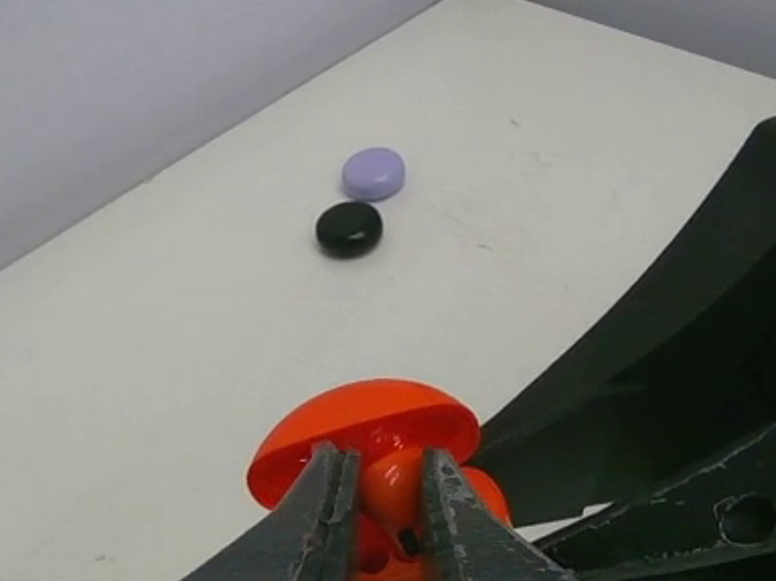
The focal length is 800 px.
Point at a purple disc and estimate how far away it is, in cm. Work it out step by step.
Location: (373, 171)
Edge pixels: (343, 174), (404, 174)
Size in pixels = 404 - 343 = 61 px
Real size: about 4.7 cm
Distance from the camera = focal length * real size / size in pixels = 800 * 4.7 / 61 = 61.6 cm
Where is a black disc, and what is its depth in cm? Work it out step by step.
Location: (351, 227)
Edge pixels: (317, 229), (381, 229)
Size in pixels = 381 - 317 = 64 px
Real size: about 4.7 cm
Distance from the camera = focal length * real size / size in pixels = 800 * 4.7 / 64 = 58.8 cm
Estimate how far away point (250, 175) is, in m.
0.658
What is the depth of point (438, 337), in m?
0.513
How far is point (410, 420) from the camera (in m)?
0.156
